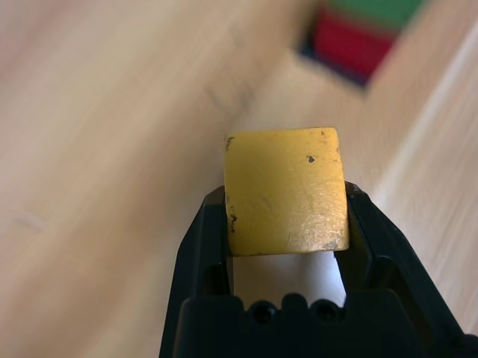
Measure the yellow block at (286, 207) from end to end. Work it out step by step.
Real span: about 4.2 cm
Edges: (281, 130), (289, 252)
Apparent span = sqrt((289 - 281)^2 + (252 - 130)^2) = 122 px
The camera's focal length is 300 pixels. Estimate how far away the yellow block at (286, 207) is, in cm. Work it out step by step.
Distance from the camera = focal length * real span / apparent span = 300 * 4.2 / 122 = 10.3 cm
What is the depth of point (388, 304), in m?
0.06
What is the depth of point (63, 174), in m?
0.17
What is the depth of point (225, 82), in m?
0.17
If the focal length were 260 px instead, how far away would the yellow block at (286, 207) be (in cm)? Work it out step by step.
Distance from the camera = focal length * real span / apparent span = 260 * 4.2 / 122 = 9.0 cm
